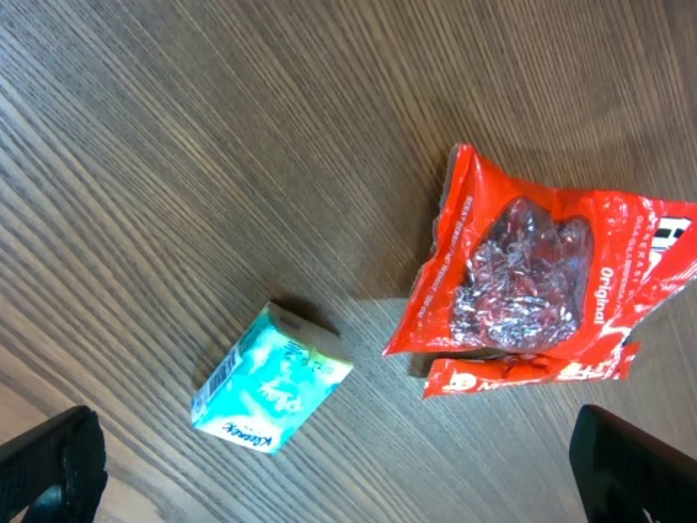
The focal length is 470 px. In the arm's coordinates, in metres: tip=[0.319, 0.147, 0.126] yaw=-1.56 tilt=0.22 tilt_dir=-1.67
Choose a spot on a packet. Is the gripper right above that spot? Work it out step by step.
Packet: at (556, 262)
Where the gripper would land: (270, 198)
Error right in the picture ~ 0.133 m
Error up in the picture ~ -0.028 m
Picture right, in the arm's axes = (cos(yaw), sin(yaw)) = (cos(-1.56), sin(-1.56)) = (0.011, -1.000)
Picture up, in the arm's axes = (-sin(yaw), cos(yaw)) = (1.000, 0.011)
Move = error right * picture right + error up * picture up = 0.133 * (0.011, -1.000) + (-0.028) * (1.000, 0.011) = (-0.027, -0.133) m
Goal = tip + move = (0.319, 0.147) + (-0.027, -0.133) = (0.292, 0.014) m
Length of the move = sqrt((-0.027)**2 + (-0.133)**2) = 0.136 m
Lined up (within 0.02 m)? 0.136 >= 0.02, so no
